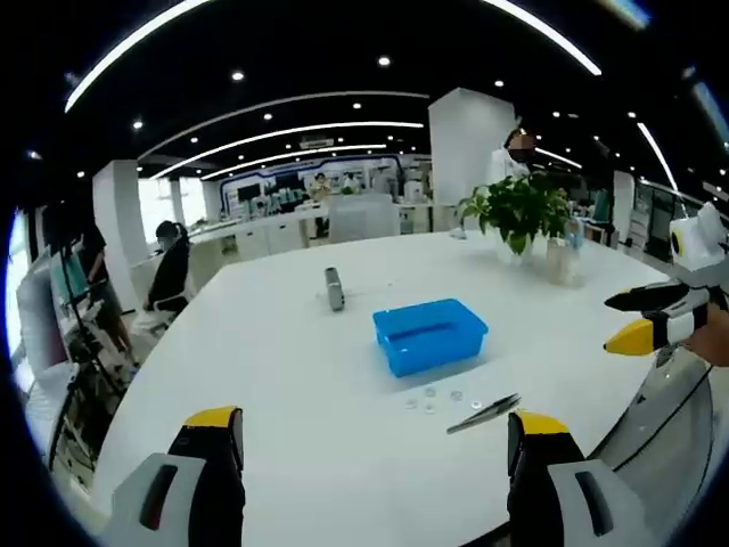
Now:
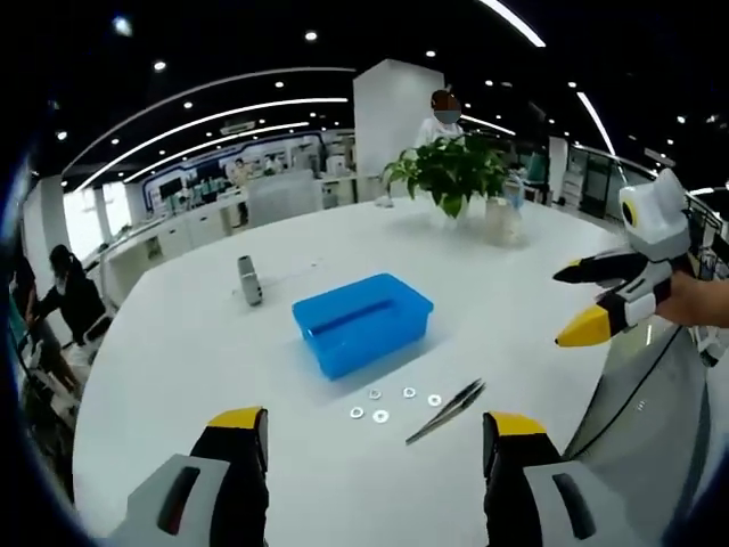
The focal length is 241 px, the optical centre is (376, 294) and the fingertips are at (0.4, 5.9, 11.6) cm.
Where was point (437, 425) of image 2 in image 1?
[473, 423]
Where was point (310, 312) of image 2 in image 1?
[386, 322]
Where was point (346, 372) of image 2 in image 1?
[410, 373]
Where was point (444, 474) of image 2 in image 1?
[472, 464]
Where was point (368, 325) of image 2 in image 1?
[433, 339]
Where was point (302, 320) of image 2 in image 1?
[381, 328]
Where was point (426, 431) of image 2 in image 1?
[464, 426]
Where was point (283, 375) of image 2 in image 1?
[356, 369]
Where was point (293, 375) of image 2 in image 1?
[365, 370]
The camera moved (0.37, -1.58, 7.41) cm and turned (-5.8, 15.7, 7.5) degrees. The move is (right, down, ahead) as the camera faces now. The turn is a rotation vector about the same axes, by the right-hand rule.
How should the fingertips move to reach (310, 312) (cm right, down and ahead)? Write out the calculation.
In image 1: (386, 322)
Lens distortion: too large to triangulate
Depth by eye ≈ 35.1 cm
Right of the camera ≈ -10.0 cm
Down from the camera ≈ 2.7 cm
Offset = (right, down, depth) - fingertips = (-10.0, 2.7, 35.1) - (0.4, 5.9, 11.6) = (-10.4, -3.2, 23.5) cm
Is that point where the fingertips would close? no
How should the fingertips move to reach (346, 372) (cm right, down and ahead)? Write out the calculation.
In image 1: (410, 373)
Lens distortion: small
With the camera's turn undone = (410, 373) rotated by (5.8, -15.7, -7.5) degrees = (352, 346)
Disparity in y = 346 - 372 = -26 px
Pixels from centre = 346 - 294 = 52 px
Depth = (focal length × move down - pixels from centre × move ahead) / disparity = (241 × (-1.58) - 52 × 7.41) / (-26) = (-380.78 - 385.32) / (-26) = -766.1 / (-26) = 29.5 cm
Right of the camera ≈ -3.8 cm
Down from the camera ≈ 9.9 cm
Offset = (right, down, depth) - fingertips = (-3.8, 9.9, 29.5) - (0.4, 5.9, 11.6) = (-4.2, 4.0, 17.9) cm
Is that point where the fingertips would close? no
